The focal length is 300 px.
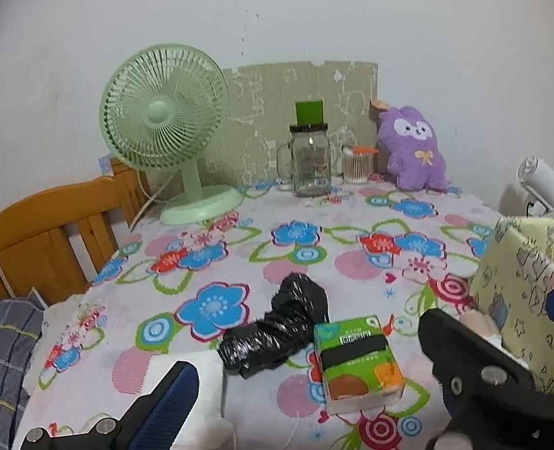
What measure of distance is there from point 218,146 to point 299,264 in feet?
1.373

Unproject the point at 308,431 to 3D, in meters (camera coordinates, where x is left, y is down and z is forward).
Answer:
(-0.017, 0.136, 0.161)

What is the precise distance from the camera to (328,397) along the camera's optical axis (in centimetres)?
16.7

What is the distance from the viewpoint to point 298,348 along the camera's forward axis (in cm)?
22.4

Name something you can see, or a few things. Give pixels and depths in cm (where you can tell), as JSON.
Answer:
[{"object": "green tissue pack", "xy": [357, 364], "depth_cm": 17.8}, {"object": "white folded cloth", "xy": [201, 405]}, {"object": "black plastic bag", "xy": [278, 333], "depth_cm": 22.0}]

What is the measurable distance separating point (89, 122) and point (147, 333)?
0.596 metres

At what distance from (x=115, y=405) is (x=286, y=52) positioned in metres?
0.679

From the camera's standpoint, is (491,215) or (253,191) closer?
(491,215)

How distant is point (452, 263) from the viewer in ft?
1.033

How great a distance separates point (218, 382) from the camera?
0.617 ft

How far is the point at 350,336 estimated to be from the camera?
0.203 m

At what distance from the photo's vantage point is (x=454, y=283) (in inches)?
11.02

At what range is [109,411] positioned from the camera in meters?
0.185

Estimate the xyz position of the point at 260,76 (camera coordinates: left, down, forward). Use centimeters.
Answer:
(4.6, -33.5, 60.3)

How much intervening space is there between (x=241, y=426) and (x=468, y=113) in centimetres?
83.9

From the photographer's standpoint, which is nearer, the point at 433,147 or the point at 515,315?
the point at 515,315

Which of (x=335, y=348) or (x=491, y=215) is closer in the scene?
(x=335, y=348)

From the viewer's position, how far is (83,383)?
0.700ft
